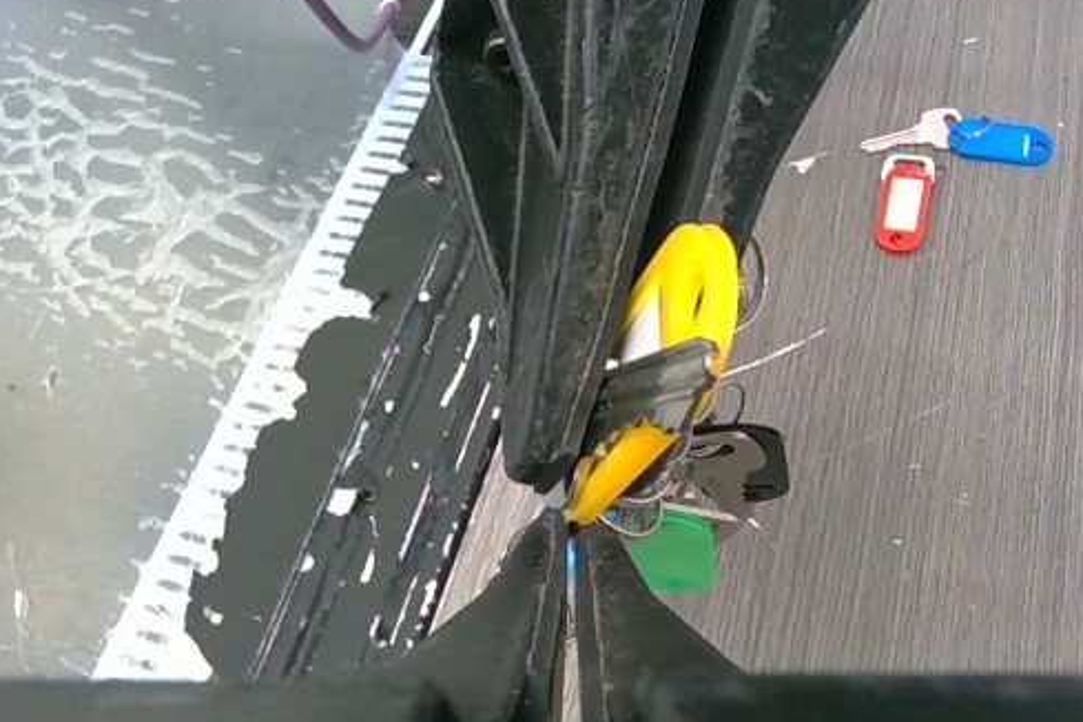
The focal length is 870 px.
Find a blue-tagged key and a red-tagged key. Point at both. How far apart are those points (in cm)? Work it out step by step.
Blue-tagged key: pixel (977, 138), depth ≈ 42.3 cm
Red-tagged key: pixel (909, 173), depth ≈ 41.7 cm
Offset across the image ≈ 4.1 cm
Depth offset = 42.3 - 41.7 = 0.6 cm
Distance = √(offset across the image² + depth offset²) = √(4.1² + 0.6²) = 4.1 cm
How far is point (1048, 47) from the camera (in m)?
0.448
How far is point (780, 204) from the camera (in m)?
0.423
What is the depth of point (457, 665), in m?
0.086
